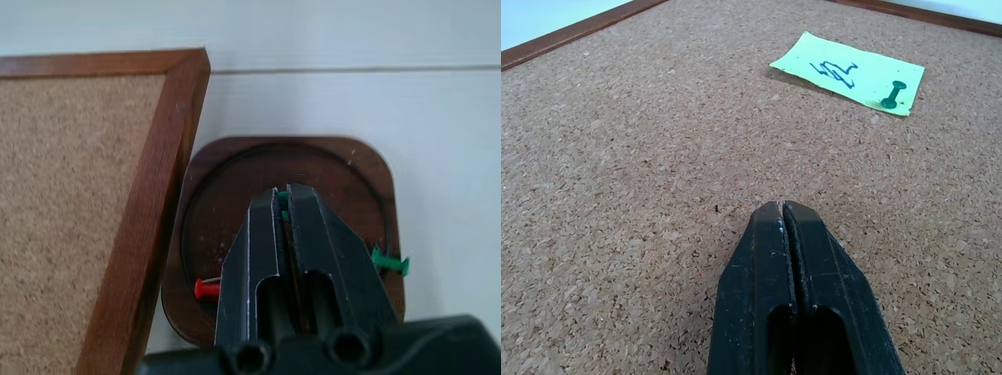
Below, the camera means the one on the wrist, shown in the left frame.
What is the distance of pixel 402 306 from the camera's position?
0.111 m

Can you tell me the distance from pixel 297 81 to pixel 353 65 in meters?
0.035

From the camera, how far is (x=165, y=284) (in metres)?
0.124

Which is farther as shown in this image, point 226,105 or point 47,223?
point 226,105

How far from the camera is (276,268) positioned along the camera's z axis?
2.54 inches

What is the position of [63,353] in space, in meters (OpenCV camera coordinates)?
(-0.066, 0.059, 0.109)

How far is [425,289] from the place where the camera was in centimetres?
12.6

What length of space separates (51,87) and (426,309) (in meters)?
0.219

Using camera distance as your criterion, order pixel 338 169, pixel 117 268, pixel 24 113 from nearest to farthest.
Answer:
1. pixel 117 268
2. pixel 338 169
3. pixel 24 113

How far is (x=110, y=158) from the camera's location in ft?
0.481

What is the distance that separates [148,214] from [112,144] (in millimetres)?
47

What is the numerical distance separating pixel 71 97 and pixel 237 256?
152mm

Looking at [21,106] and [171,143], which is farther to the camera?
[21,106]

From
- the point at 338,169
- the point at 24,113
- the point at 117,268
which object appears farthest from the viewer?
the point at 24,113

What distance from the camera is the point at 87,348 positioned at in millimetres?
108

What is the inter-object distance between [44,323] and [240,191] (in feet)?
0.304

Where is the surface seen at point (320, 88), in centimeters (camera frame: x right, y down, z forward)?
(4.2, -5.9, 17.9)

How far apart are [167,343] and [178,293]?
0.025 m

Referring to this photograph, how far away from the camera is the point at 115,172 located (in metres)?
0.143

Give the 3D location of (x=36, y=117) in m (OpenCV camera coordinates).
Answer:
(-0.115, -0.039, 0.166)

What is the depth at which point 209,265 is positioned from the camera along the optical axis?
12.6 cm

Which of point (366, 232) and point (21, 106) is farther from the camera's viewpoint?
point (21, 106)

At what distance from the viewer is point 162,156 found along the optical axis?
0.142 m
